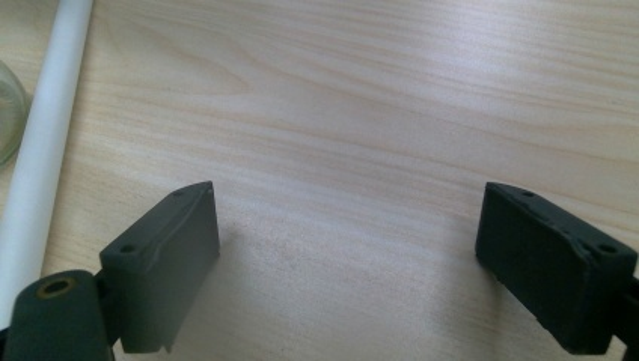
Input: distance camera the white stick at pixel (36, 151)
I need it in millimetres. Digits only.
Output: 112
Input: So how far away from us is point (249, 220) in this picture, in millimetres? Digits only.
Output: 109
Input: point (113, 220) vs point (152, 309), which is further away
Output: point (113, 220)
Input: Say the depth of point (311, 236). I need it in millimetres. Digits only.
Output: 106
